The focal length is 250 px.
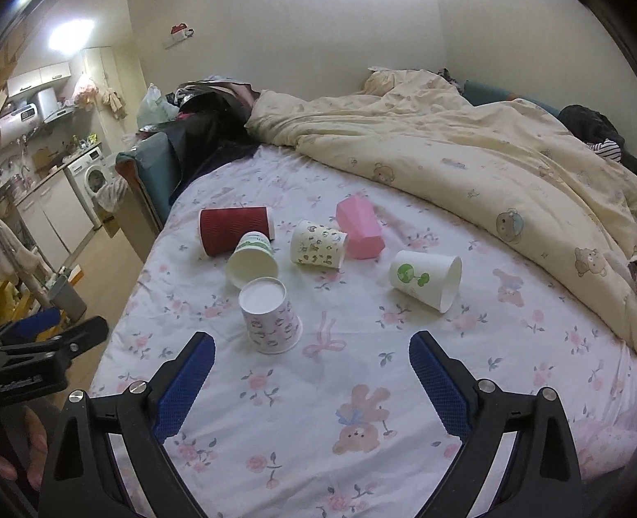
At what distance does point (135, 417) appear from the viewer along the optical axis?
0.050m

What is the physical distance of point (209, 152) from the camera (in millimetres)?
889

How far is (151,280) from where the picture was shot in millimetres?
382

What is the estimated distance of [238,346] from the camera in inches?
11.52

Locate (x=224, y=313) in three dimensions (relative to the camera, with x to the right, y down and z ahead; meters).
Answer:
(-0.132, 0.077, 0.334)

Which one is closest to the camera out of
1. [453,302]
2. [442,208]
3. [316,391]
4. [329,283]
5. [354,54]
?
[316,391]

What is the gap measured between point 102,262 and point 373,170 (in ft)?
6.554

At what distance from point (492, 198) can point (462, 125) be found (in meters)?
0.490

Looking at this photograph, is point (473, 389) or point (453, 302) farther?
point (453, 302)

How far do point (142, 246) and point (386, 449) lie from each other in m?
1.084

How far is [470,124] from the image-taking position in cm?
64.6

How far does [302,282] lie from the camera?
365 millimetres

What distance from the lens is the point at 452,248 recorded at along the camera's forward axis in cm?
35.4

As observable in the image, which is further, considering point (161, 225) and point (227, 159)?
point (227, 159)

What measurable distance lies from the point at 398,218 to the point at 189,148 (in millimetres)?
658

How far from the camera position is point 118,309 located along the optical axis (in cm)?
103.2

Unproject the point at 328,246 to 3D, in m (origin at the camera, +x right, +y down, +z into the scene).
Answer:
(0.014, -0.018, 0.348)

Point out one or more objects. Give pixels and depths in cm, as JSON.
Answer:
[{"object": "maroon cup", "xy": [234, 229], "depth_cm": 40.5}, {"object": "cream duvet", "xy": [466, 155], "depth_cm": 46.6}, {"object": "patterned paper cup", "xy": [271, 317], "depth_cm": 25.2}, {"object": "green-logo cup", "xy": [425, 278], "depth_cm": 27.6}, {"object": "green-banded cup", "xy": [254, 260], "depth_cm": 33.8}, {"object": "yellow floral cup", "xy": [318, 247], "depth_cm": 35.0}]
